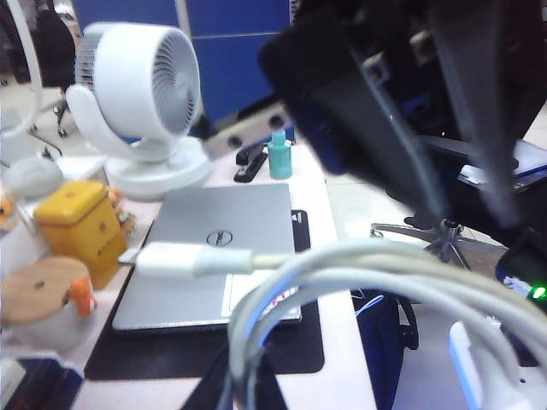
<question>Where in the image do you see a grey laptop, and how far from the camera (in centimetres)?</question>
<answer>(244,212), 65.2 centimetres</answer>
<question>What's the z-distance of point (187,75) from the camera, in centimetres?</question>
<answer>around 72.7 centimetres</answer>
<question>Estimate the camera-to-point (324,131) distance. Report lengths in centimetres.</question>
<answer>around 14.6 centimetres</answer>
